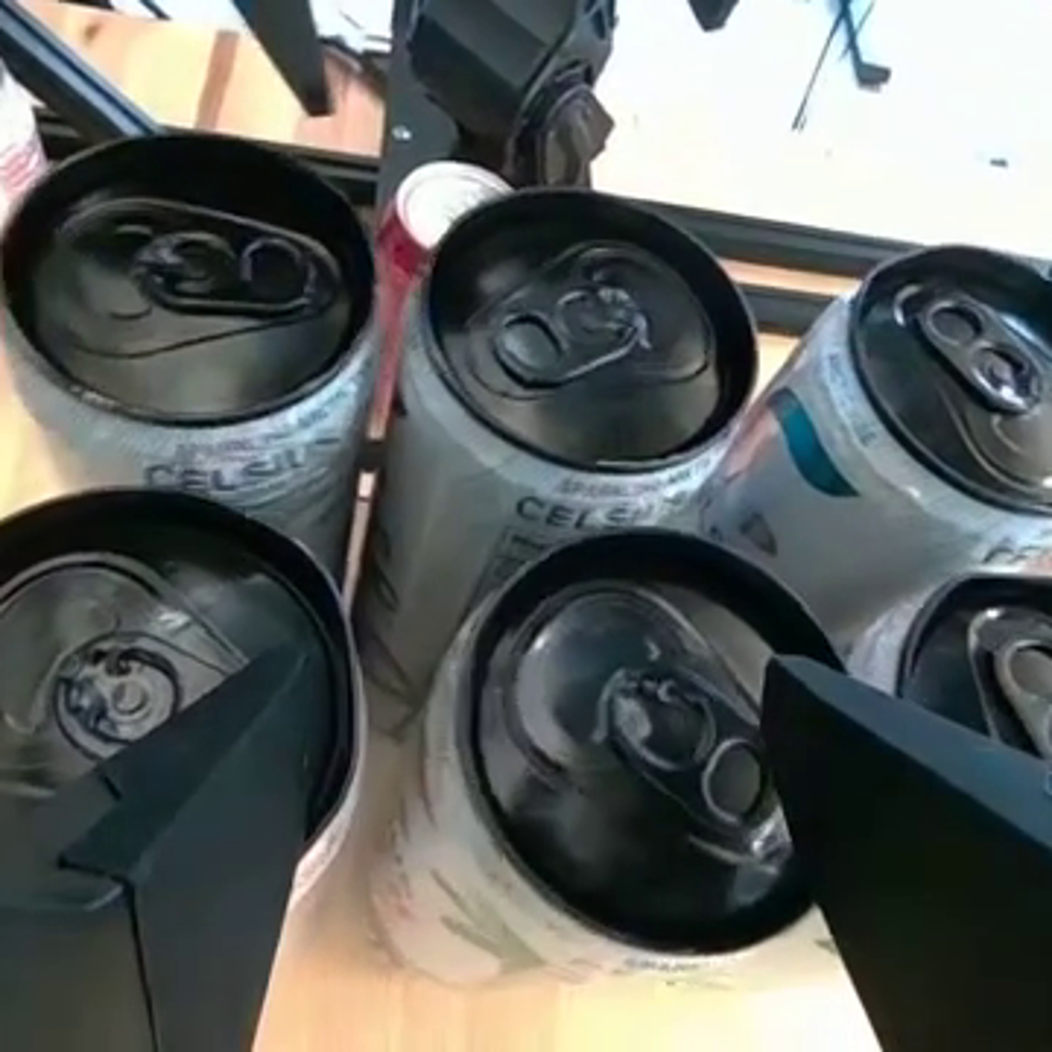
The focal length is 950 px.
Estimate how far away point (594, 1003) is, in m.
0.379
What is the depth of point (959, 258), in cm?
16.4
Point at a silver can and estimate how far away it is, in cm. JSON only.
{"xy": [185, 249], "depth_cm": 13.6}
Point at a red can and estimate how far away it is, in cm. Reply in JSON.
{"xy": [445, 188], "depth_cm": 39.6}
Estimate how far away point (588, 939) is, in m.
0.107
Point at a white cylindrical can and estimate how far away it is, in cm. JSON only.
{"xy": [582, 857], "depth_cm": 11.0}
